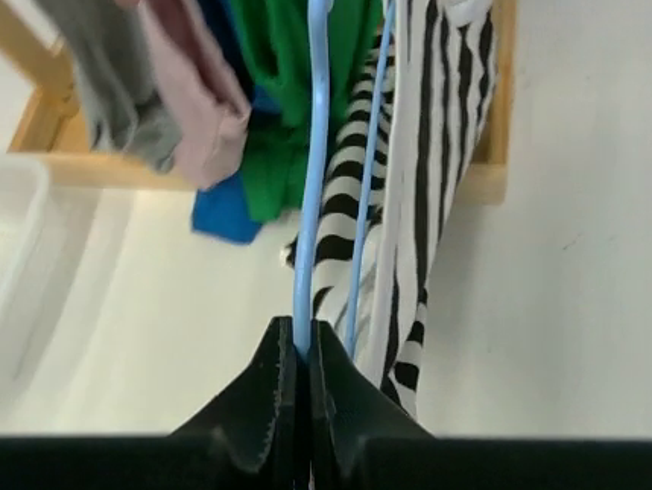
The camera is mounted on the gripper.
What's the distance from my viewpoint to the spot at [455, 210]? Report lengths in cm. 60.0
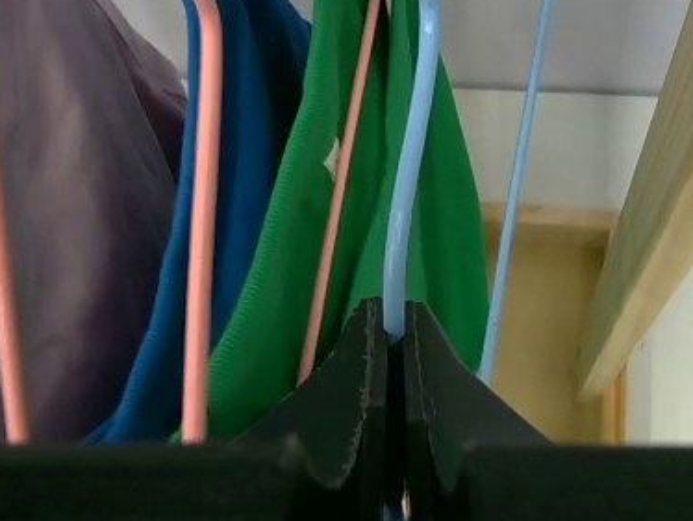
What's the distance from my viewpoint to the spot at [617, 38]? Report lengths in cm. 55.6
